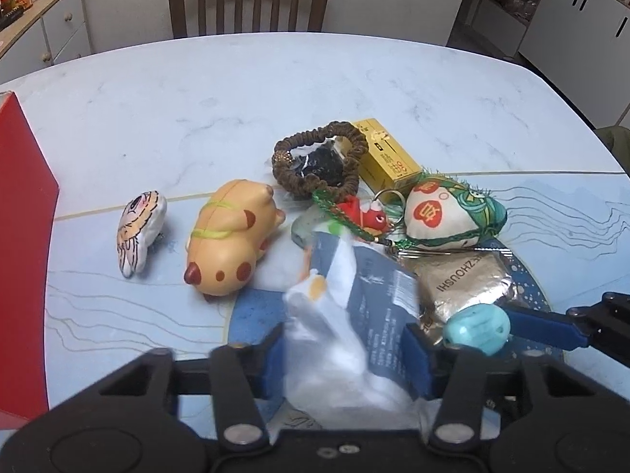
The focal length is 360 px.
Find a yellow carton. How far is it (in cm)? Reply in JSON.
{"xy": [390, 154], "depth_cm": 27.6}
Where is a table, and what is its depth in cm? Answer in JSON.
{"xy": [165, 111], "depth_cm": 30.9}
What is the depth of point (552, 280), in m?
0.276
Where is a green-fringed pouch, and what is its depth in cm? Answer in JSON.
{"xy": [452, 215], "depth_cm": 23.4}
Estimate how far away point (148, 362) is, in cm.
8.6
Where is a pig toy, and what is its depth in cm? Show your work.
Location: (230, 241)
Edges: (199, 292), (260, 182)
Size in pixels = sqrt((260 - 199)^2 + (292 - 182)^2) = 126 px
Real size ≈ 7.5 cm
Depth = focal length * real size / size in pixels = 360 * 7.5 / 126 = 21.4 cm
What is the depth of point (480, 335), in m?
0.174
